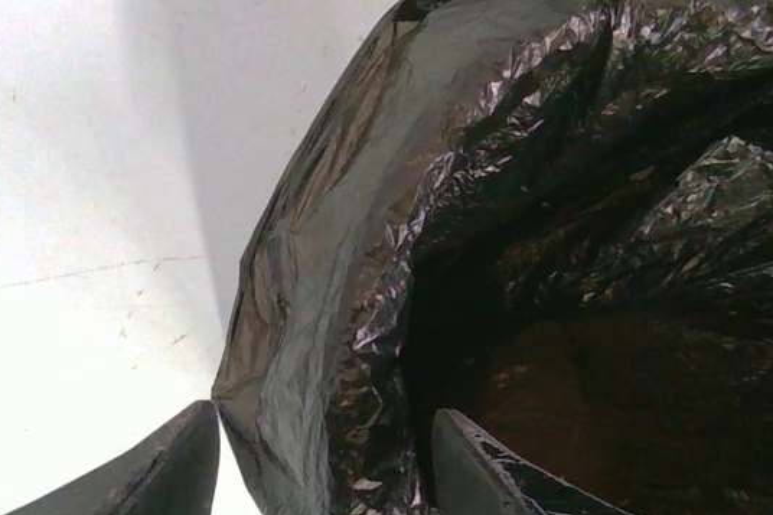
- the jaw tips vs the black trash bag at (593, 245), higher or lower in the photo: lower
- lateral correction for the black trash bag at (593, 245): right
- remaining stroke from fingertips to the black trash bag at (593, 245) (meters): 0.121
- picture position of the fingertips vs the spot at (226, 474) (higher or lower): higher
